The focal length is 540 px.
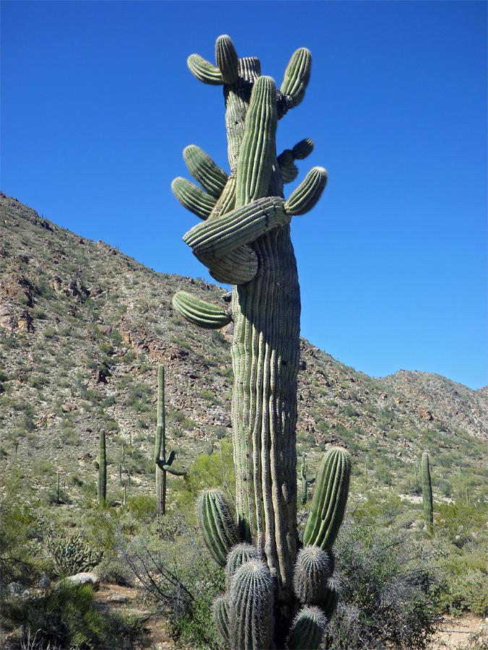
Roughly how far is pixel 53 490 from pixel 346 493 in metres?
15.1

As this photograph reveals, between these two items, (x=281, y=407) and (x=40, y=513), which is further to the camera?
(x=40, y=513)

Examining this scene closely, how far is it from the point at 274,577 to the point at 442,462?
26.5 m

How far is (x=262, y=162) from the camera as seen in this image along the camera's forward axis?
507 centimetres

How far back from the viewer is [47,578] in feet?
25.3

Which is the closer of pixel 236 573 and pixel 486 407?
pixel 236 573

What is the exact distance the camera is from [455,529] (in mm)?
13547

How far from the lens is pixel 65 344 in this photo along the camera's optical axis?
28.9 metres

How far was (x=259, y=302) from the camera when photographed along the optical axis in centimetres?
493

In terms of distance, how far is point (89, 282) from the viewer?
3622 centimetres

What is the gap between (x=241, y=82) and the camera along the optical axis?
5.82 m

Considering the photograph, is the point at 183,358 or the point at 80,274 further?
the point at 80,274

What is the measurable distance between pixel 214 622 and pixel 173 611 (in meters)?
2.20

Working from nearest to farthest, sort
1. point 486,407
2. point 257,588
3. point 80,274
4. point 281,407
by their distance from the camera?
point 257,588
point 281,407
point 80,274
point 486,407

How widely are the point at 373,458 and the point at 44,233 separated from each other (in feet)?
94.1

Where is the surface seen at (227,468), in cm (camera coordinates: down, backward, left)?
(380, -1427, 44)

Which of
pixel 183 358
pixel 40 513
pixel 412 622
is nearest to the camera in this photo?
pixel 412 622

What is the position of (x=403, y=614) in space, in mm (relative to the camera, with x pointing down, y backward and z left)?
(3452, -6426, -1905)

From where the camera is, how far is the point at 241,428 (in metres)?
4.71

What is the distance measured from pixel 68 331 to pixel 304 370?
14.6 metres

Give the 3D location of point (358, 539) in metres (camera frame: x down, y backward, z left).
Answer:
(3.18, -7.97, -1.70)

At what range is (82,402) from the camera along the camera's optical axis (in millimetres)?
25375

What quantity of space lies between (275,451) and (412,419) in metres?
32.2
